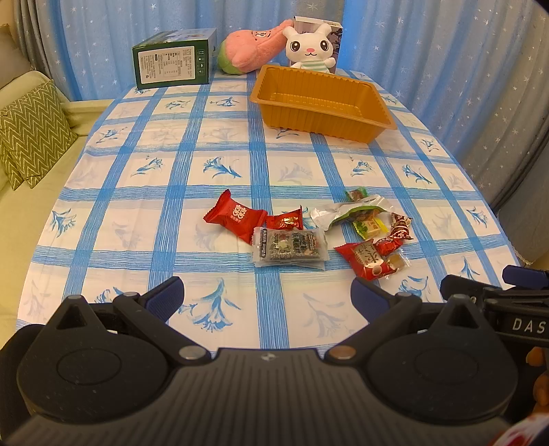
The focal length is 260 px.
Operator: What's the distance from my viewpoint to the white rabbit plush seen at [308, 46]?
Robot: About 52.9 centimeters
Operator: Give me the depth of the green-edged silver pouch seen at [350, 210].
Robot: About 30.4 centimeters
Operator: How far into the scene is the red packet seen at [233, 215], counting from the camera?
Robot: About 29.1 centimeters
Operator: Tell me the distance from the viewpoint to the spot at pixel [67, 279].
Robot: About 23.7 centimeters
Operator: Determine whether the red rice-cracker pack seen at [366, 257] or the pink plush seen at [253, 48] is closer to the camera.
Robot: The red rice-cracker pack
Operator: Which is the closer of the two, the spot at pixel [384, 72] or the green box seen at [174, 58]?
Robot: The green box seen at [174, 58]
